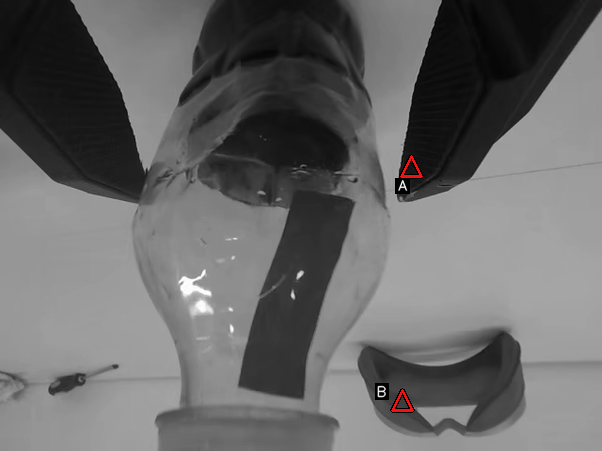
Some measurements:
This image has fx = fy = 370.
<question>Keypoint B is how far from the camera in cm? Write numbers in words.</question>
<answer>Thirty-seven centimetres.</answer>
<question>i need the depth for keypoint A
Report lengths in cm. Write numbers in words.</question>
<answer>Nine centimetres.</answer>
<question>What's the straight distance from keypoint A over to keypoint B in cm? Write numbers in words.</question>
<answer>Thirty-four centimetres.</answer>
